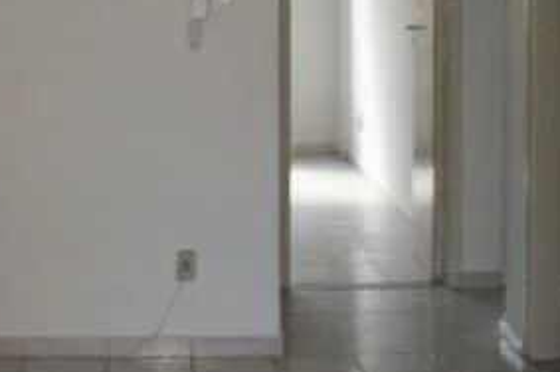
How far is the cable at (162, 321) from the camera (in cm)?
544.6
